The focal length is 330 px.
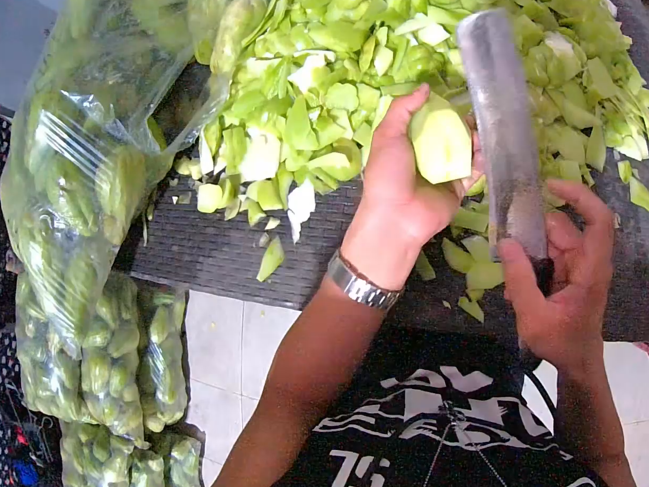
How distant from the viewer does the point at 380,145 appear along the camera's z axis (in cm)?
25.4

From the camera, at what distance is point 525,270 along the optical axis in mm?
192

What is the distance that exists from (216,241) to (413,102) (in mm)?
295

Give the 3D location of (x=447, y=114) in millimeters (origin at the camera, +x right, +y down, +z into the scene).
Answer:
(95, -104, 233)

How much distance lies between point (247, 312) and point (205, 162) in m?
0.858

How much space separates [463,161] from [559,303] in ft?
0.436

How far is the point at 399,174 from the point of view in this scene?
24.6 centimetres

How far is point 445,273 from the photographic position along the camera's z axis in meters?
0.337

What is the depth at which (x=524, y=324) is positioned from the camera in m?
0.190

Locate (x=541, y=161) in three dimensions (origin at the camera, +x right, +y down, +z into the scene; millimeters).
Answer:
(241, -97, 303)

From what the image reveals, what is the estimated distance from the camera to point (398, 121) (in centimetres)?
25.2

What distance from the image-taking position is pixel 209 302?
1212 mm

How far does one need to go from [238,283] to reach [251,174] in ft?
0.452

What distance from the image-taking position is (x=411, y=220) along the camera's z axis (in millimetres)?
248

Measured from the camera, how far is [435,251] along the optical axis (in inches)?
13.40

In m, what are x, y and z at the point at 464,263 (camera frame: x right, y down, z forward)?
(0.149, 0.020, 0.327)

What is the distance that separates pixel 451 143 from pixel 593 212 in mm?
121

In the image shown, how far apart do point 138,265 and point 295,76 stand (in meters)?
0.356
